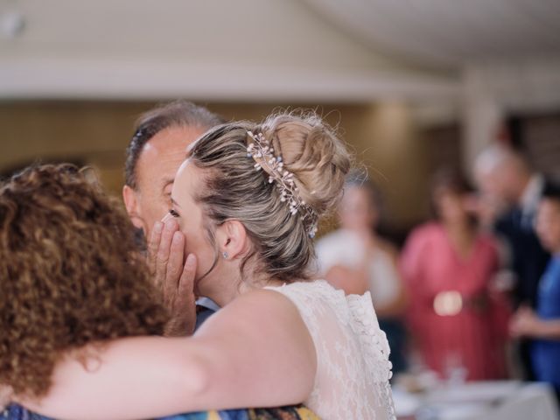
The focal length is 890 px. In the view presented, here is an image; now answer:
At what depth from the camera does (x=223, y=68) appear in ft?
21.0

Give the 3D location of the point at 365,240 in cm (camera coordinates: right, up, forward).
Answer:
(47, -17, 493)

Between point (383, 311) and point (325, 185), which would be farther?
point (383, 311)

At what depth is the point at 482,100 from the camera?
25.4 feet

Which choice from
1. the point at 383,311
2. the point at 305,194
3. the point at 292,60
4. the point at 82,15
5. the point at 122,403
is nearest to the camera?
the point at 122,403

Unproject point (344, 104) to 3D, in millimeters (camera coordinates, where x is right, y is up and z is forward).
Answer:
(559, 917, 7734)

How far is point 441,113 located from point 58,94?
161 inches

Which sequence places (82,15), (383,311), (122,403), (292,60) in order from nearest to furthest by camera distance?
(122,403)
(383,311)
(82,15)
(292,60)

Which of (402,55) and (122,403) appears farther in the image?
(402,55)

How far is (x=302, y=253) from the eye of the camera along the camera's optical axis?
1424mm

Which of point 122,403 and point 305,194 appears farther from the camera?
point 305,194

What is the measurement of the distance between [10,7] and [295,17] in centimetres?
228

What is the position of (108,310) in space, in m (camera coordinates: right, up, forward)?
(-0.21, -0.12, 1.11)

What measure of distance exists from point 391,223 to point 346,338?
21.5ft

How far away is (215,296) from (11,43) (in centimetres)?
443

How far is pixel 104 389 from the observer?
3.54 feet

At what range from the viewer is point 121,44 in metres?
5.92

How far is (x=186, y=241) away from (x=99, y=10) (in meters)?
4.67

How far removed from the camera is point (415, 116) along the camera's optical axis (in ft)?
28.1

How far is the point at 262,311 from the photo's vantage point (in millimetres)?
1200

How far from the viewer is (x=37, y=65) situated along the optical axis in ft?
17.9

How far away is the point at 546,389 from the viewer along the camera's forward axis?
12.3 feet

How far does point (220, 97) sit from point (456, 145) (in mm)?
2965
